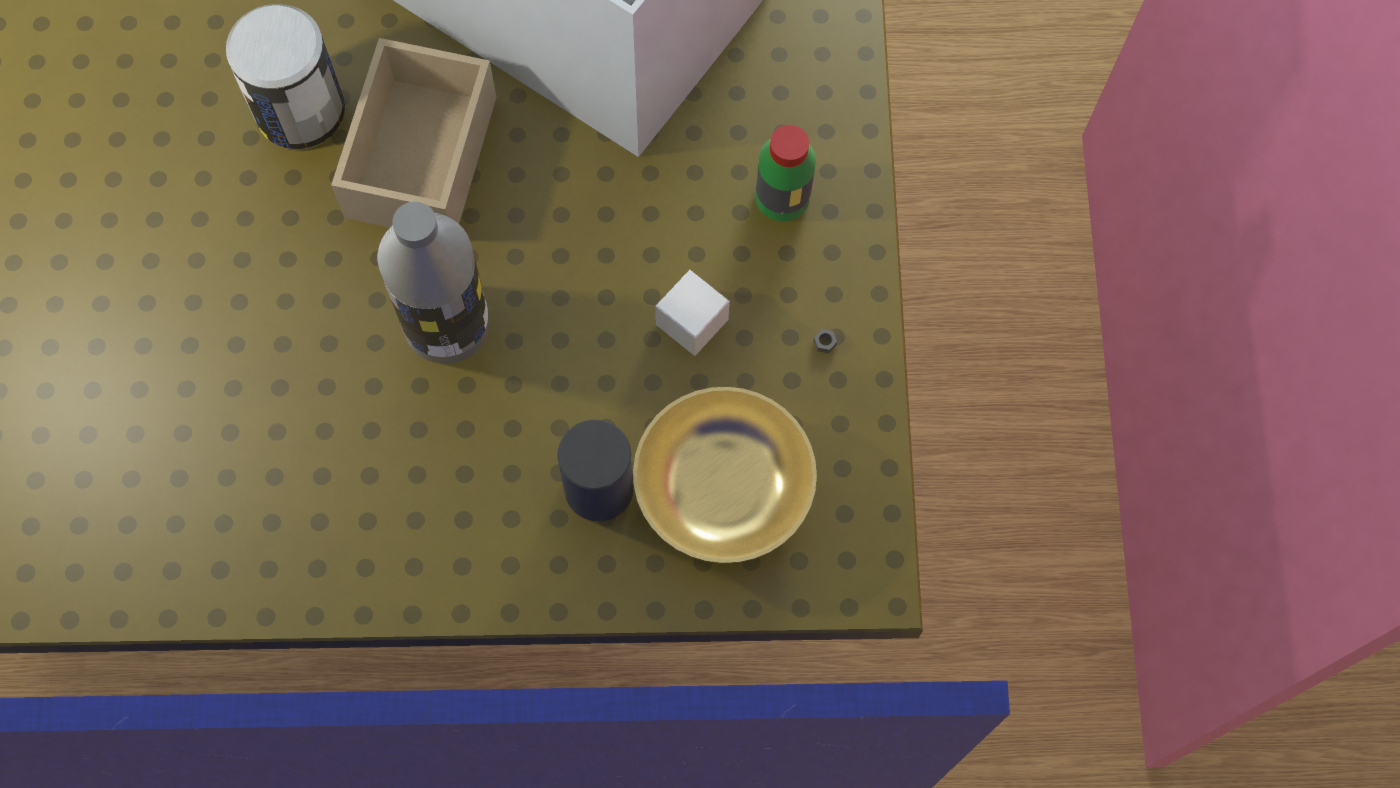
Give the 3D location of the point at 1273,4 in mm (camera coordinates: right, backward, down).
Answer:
(501, -1573, -340)

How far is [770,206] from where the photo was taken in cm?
144.4

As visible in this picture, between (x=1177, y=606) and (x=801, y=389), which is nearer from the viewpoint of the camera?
(x=801, y=389)

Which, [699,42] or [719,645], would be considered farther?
[719,645]

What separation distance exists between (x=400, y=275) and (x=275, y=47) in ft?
0.778

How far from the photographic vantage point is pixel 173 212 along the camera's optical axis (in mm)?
1458

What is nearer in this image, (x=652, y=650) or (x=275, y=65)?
(x=275, y=65)

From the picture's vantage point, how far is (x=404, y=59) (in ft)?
4.785

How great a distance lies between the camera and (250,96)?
4.608 feet

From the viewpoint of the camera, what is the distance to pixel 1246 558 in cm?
166.7

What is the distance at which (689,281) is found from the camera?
140.0cm

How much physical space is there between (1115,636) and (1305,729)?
0.767ft

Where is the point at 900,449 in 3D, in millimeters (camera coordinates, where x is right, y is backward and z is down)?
(156, -1400, 43)

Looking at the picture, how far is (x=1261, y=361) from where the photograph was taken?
1618mm

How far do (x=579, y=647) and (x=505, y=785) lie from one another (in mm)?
743

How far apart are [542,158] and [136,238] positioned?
1.091ft

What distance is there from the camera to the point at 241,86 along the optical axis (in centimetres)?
140.1
